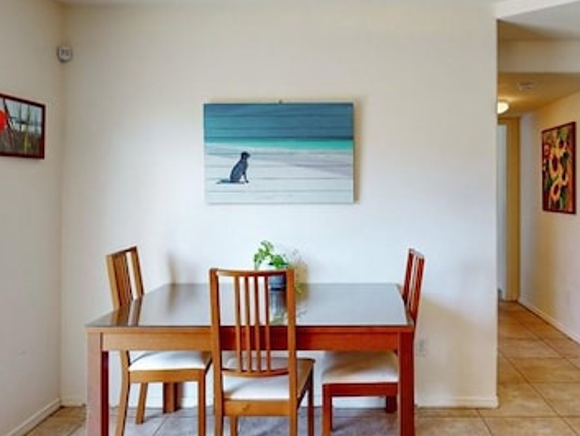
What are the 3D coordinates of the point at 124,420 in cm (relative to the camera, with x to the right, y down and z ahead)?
(-80, 99, 259)

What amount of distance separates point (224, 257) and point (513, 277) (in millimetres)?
4015

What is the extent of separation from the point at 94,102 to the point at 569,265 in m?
4.03

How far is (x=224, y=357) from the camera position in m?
2.32

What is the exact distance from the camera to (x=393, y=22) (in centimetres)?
283

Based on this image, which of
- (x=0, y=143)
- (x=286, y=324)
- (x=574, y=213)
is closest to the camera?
(x=286, y=324)

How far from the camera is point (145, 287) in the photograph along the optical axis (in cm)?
311

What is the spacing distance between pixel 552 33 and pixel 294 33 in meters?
1.76

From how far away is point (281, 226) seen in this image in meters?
2.99

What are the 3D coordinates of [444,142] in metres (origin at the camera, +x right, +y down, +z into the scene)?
(0.95, -0.46, 2.83)

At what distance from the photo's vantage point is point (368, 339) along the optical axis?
6.93 ft

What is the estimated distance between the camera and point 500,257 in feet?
18.6

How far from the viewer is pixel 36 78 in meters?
2.88

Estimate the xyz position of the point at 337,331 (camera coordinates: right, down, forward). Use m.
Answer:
(0.22, 0.48, 2.12)

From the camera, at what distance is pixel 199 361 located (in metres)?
2.48

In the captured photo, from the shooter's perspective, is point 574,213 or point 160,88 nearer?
point 160,88

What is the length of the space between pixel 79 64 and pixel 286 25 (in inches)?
51.1

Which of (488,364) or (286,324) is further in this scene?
(488,364)

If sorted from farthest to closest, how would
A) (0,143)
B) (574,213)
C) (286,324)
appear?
(574,213), (0,143), (286,324)

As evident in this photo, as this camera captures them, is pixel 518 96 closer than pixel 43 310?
No

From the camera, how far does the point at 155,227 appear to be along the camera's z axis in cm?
309

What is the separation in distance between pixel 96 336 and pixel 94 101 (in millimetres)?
1532

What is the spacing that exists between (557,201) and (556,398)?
210cm
